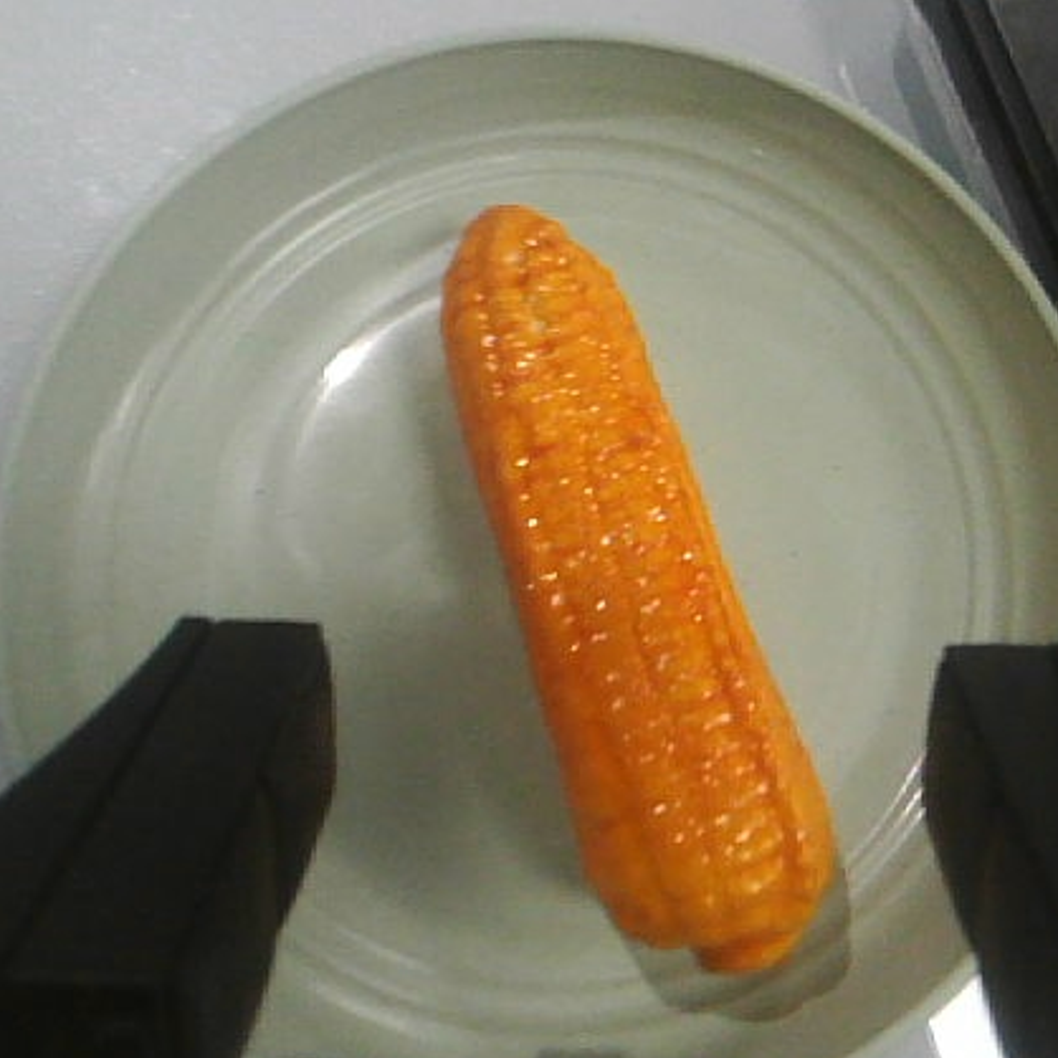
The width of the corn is 0.03 m.
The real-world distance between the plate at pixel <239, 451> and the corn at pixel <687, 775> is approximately 0.11 m.
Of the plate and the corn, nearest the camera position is the corn.
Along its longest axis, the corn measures 0.13 m.
